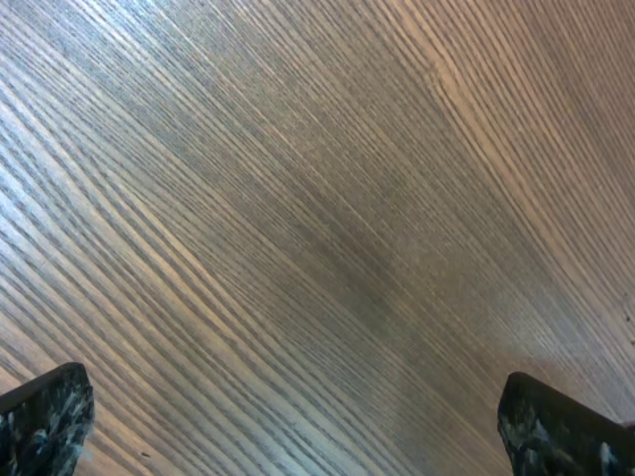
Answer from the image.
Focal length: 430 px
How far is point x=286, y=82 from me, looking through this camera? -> Its depth is about 17.0 cm.
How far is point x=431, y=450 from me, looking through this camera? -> Its depth is about 23.6 cm.
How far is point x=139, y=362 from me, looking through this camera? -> Its depth is about 19.2 cm.
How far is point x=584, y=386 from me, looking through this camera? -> Its depth is about 24.3 cm.
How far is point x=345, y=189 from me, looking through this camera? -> Its depth is about 18.7 cm.
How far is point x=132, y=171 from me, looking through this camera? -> Its depth is about 16.9 cm.
